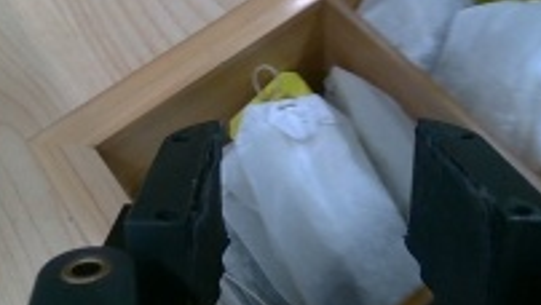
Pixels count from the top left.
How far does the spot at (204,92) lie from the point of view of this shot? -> 0.140 m
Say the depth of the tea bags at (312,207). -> 0.139 m
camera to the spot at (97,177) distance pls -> 0.126 m
